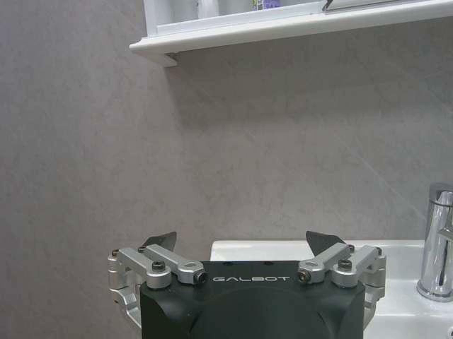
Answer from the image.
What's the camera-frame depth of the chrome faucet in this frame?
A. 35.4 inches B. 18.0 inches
B
